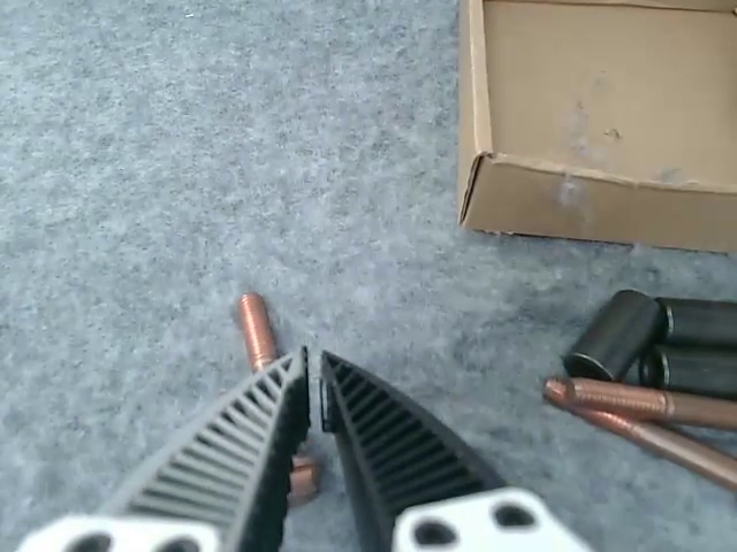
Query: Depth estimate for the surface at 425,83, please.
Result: Roughly 0.228 m
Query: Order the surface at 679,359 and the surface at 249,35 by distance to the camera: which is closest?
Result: The surface at 679,359
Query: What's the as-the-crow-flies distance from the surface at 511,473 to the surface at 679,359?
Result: Roughly 0.063 m
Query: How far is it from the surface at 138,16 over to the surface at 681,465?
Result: Roughly 0.288 m
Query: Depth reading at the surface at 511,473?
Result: Roughly 0.158 m
